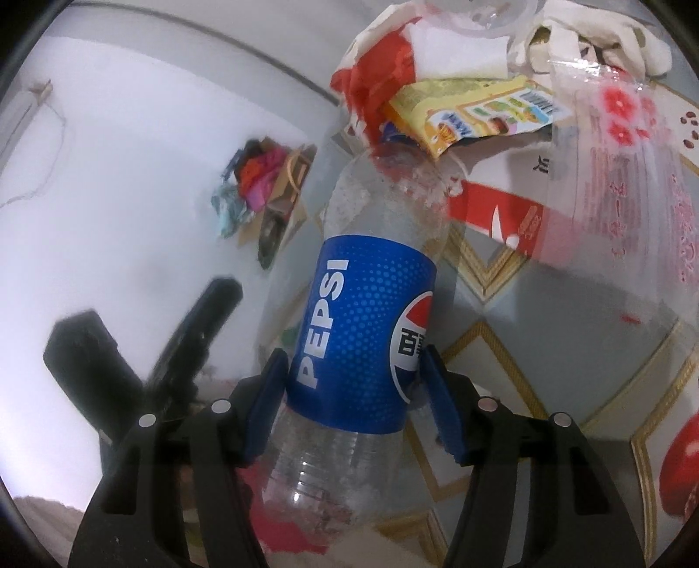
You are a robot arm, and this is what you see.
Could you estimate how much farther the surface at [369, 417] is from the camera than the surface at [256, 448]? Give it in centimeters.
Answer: 2.5
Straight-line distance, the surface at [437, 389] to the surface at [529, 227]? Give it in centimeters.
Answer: 8.5
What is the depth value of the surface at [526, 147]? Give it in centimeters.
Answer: 10.8
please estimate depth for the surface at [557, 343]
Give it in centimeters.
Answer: 8.8
